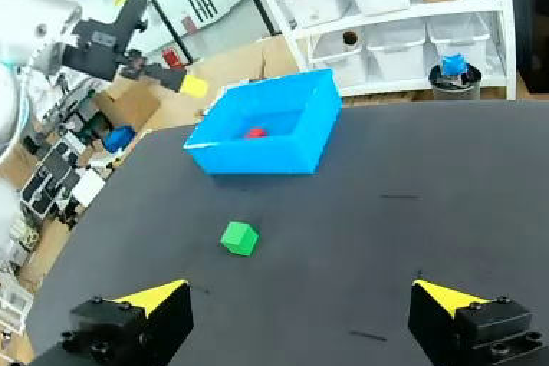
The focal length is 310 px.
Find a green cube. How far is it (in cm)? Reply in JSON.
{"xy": [240, 237], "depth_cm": 35.3}
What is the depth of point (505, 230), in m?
0.259
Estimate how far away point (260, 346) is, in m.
0.276
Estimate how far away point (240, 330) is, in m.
0.296
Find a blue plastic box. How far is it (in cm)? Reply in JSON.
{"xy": [275, 149], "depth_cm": 40.2}
